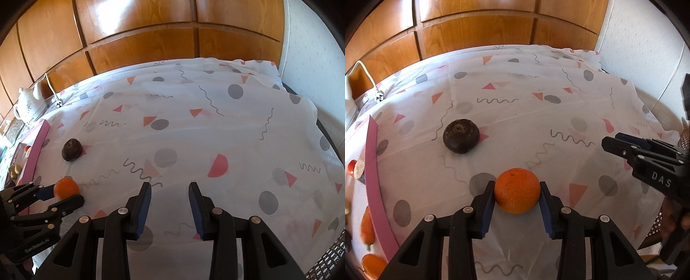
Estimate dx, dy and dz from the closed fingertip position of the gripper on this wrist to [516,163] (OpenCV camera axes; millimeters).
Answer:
(1, -20, 15)

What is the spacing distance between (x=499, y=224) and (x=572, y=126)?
0.166 m

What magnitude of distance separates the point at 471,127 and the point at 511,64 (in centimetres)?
23.6

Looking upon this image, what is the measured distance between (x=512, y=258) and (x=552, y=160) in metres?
0.115

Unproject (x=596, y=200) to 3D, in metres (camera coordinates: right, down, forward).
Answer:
(0.091, 0.057, 0.124)

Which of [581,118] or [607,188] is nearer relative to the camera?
[607,188]

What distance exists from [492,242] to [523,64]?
0.360m

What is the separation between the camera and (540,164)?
14.7 cm

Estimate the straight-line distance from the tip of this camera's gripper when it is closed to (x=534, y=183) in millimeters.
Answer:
34

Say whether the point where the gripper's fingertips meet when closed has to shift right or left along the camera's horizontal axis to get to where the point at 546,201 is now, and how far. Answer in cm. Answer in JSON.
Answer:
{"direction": "right", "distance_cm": 2.2}

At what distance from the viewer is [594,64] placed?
383 millimetres

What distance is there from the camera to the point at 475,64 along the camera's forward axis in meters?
0.257

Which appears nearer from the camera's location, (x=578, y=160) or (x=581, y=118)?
(x=578, y=160)

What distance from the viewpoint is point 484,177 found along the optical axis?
132 millimetres

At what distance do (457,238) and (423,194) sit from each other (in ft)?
0.307

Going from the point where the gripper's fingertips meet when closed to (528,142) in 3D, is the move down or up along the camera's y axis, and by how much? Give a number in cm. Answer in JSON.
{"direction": "up", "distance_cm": 4.5}

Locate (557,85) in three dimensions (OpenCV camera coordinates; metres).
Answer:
(0.092, -0.143, 0.258)

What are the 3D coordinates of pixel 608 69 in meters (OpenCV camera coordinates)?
(0.470, -0.413, 0.458)

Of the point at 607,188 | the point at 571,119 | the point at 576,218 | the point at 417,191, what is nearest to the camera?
the point at 576,218

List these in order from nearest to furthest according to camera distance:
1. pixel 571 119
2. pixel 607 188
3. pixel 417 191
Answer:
pixel 417 191
pixel 607 188
pixel 571 119

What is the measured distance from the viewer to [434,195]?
113 mm

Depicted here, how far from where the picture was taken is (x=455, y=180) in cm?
12.6

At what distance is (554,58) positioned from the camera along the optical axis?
0.313 meters

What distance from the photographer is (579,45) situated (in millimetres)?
424

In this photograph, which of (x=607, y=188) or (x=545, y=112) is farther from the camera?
(x=545, y=112)

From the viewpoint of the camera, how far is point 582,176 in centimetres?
14.1

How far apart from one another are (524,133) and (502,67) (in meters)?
0.208
